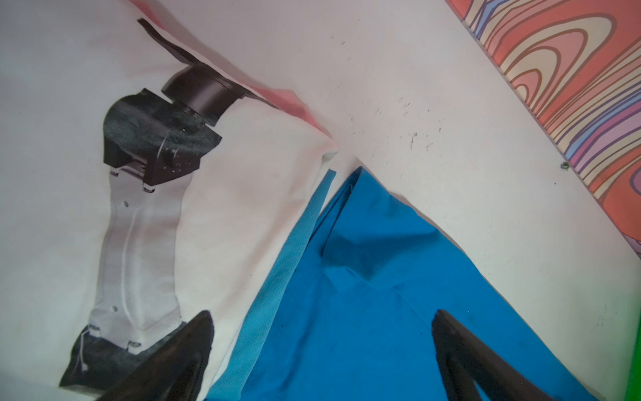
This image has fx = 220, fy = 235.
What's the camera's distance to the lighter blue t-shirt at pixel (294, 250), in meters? 0.190
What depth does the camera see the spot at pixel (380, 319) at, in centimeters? 25.0
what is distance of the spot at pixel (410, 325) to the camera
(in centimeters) 26.2
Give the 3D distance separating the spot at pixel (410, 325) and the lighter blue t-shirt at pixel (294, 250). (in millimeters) 176
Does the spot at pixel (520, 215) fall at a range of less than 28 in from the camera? Yes
